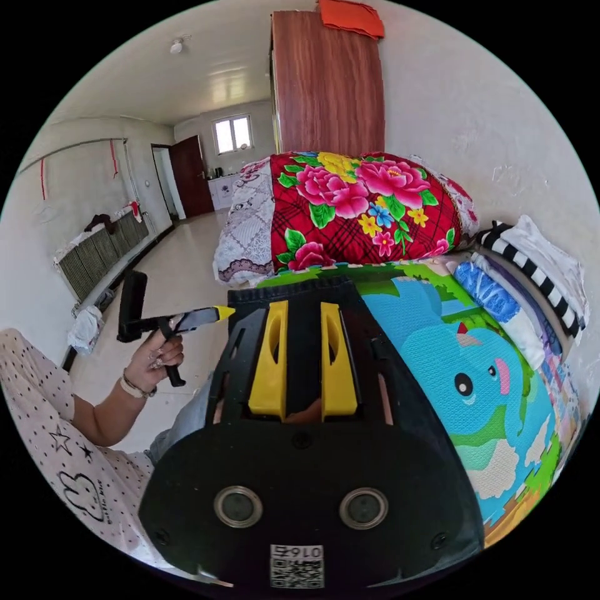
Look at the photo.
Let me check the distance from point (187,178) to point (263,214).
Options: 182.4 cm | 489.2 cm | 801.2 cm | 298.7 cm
489.2 cm
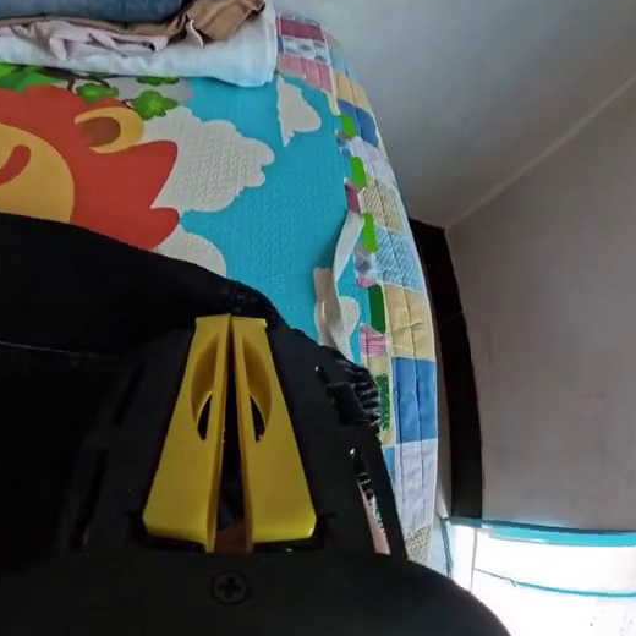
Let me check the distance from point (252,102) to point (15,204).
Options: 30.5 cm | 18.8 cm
30.5 cm
